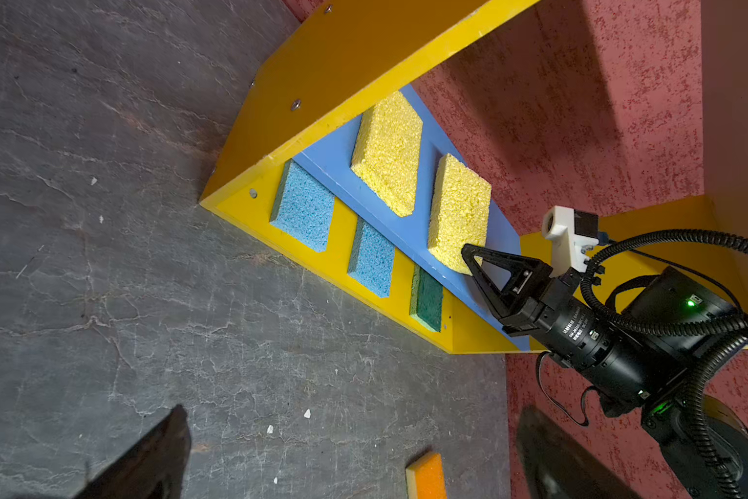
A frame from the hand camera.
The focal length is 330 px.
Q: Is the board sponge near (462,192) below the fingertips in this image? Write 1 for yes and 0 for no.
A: 0
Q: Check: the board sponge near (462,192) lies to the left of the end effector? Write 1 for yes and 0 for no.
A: 0
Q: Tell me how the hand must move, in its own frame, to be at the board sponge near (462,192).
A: 5.4 inches to the right / 1.8 inches down / 12.5 inches forward
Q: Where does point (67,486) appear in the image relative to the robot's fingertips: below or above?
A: below
